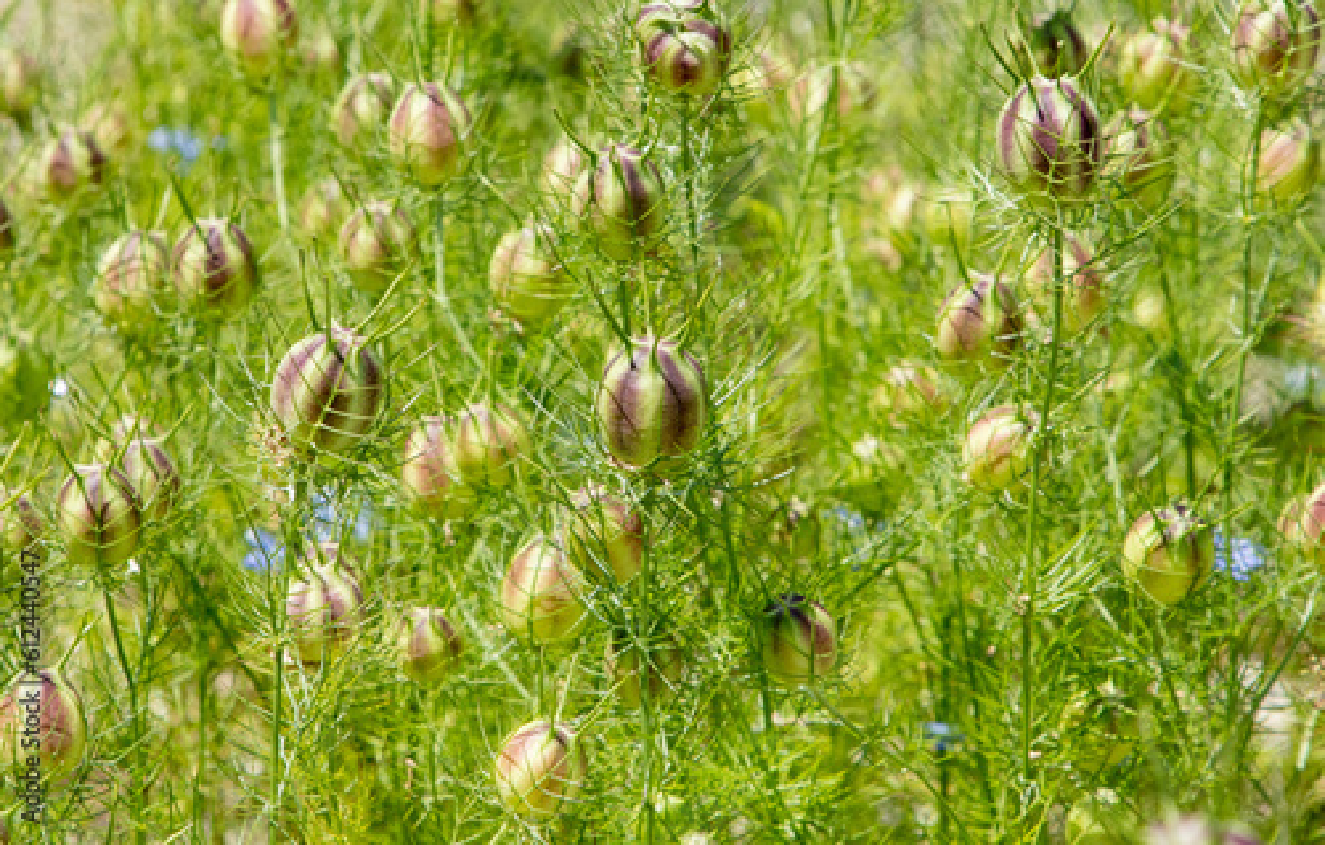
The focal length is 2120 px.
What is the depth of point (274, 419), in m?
0.462
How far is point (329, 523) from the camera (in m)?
0.476
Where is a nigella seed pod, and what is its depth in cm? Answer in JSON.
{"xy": [653, 403], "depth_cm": 43.8}
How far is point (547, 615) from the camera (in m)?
0.489
